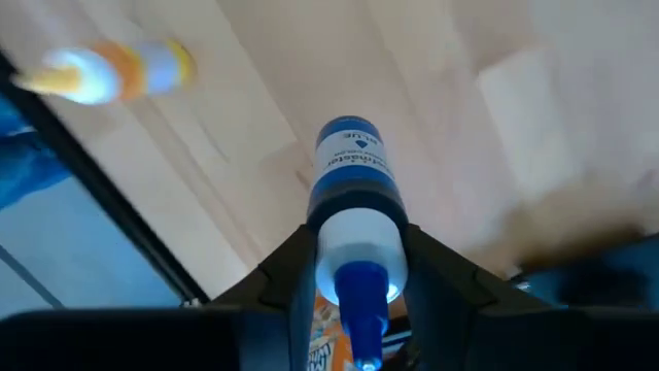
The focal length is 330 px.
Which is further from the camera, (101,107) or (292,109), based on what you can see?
(101,107)

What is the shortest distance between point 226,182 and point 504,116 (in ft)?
0.77

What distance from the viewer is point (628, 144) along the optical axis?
241mm

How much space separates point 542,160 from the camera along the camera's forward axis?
0.26 metres

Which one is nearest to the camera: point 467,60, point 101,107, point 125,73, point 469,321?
point 469,321

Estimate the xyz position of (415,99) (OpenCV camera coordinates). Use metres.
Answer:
(0.065, -0.063, 0.250)

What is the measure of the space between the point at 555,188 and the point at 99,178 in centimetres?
40.7

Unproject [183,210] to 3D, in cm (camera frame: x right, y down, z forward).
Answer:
(-14.1, 2.7, 32.5)

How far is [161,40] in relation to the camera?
25.5cm

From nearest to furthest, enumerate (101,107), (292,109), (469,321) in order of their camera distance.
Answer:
1. (469,321)
2. (292,109)
3. (101,107)

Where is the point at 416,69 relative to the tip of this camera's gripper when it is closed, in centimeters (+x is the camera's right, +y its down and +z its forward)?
(5.4, -10.1, 13.2)

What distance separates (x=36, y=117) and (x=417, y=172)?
0.34 metres

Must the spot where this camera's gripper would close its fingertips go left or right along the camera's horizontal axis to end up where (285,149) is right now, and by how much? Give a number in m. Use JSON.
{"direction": "left", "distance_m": 0.046}

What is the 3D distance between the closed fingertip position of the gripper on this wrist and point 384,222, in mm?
18

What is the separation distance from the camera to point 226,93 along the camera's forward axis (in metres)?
0.27

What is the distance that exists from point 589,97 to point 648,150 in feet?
0.20

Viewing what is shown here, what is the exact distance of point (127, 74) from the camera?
197 millimetres

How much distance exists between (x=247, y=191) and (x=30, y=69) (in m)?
0.21

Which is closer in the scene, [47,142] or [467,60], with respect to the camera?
[467,60]

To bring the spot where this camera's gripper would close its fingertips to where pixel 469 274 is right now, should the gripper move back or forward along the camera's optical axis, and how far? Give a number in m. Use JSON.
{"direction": "back", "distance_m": 0.038}

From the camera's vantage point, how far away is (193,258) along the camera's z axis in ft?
1.15

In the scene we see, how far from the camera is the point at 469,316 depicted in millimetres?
61

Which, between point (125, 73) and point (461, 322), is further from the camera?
point (125, 73)

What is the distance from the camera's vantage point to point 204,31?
0.826 feet

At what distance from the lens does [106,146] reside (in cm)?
30.8

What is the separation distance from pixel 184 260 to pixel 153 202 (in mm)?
70

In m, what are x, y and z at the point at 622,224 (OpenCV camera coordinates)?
(0.237, 0.033, 0.266)
